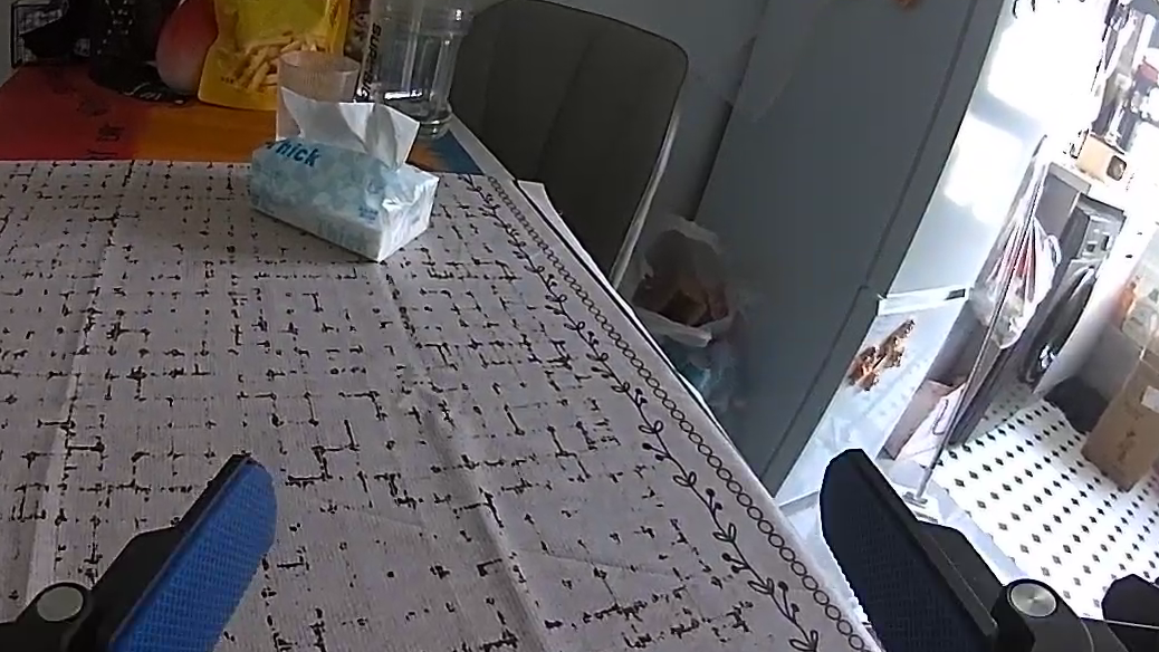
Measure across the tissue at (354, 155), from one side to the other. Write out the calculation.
Physical size ≈ 11.7 cm
Edge pixels: (319, 236), (377, 104)
Size in pixels = √((377 − 319)² + (236 − 104)²) = 144 px
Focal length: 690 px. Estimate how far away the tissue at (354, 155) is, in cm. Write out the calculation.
Depth = focal length × physical size ÷ size in pixels = 690 × 11.7 ÷ 144 = 56.1 cm
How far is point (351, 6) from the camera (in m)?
0.80
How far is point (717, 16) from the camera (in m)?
1.33
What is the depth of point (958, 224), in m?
1.18
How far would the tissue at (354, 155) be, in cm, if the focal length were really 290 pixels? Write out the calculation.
Depth = focal length × physical size ÷ size in pixels = 290 × 11.7 ÷ 144 = 23.6 cm
